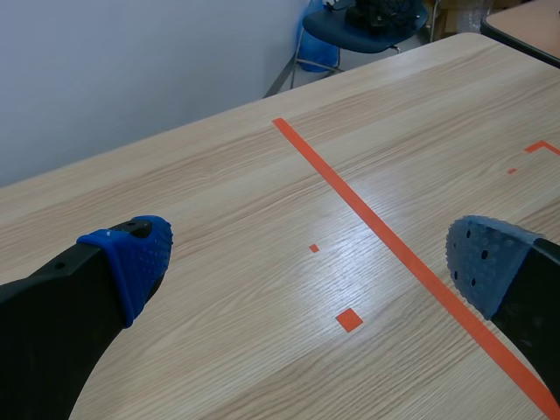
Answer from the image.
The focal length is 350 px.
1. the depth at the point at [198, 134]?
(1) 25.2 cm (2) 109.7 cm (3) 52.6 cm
3
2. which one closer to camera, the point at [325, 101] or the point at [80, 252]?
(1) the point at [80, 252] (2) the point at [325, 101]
1
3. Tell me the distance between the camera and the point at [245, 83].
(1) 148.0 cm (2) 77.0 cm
1
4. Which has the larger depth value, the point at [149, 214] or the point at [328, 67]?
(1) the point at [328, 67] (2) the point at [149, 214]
1
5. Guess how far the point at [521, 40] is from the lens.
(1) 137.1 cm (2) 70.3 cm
2
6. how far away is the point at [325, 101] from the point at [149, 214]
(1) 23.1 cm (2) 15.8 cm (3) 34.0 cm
3
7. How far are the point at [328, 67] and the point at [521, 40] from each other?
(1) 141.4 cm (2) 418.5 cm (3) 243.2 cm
1
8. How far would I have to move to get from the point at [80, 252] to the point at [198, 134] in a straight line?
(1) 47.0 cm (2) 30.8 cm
1
